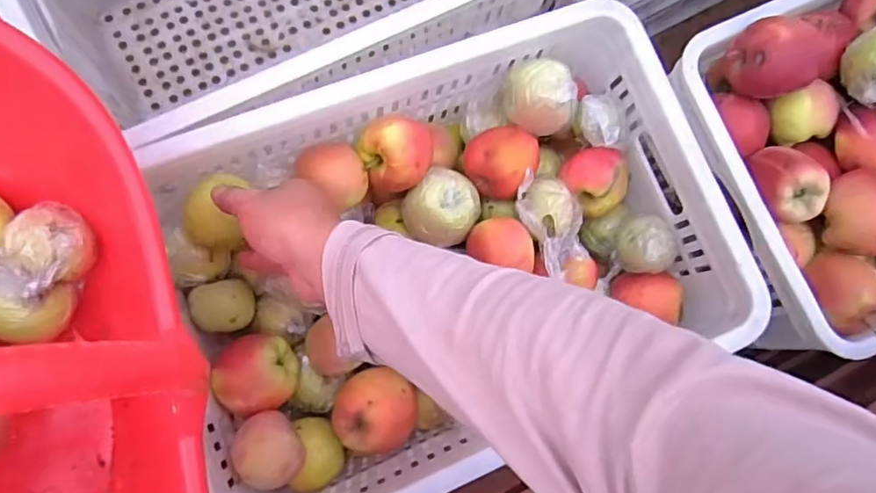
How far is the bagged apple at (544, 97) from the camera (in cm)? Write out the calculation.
Endpoints: (539, 58), (539, 137)
True span ≈ 8.2 cm
Span in pixels = 137 − 58 = 79 px
Focal length ≈ 590 px
Depth = focal length × true span / span in pixels = 590 × 8.2 / 79 = 61.2 cm
